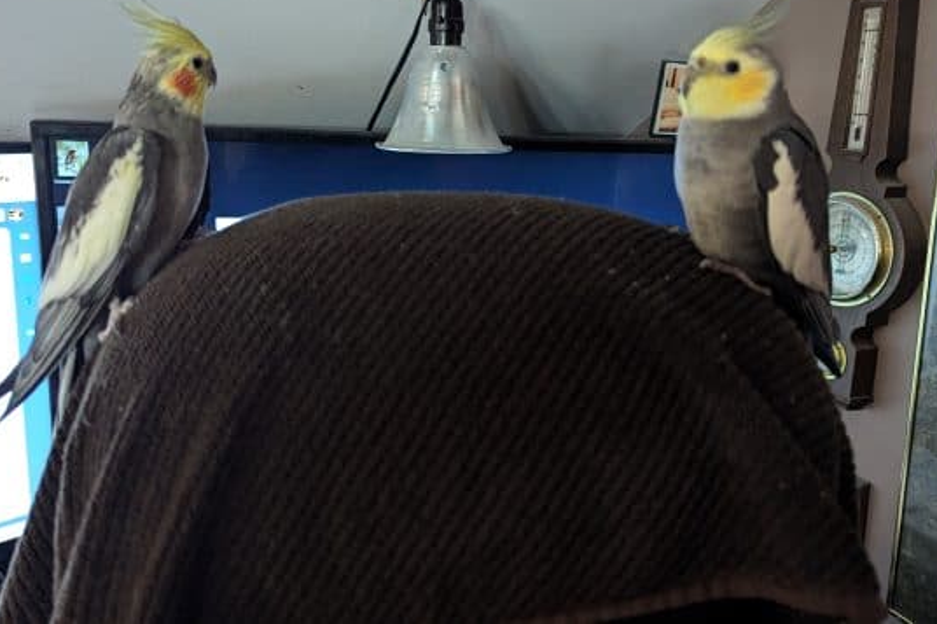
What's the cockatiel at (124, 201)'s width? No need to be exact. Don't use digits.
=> seven centimetres
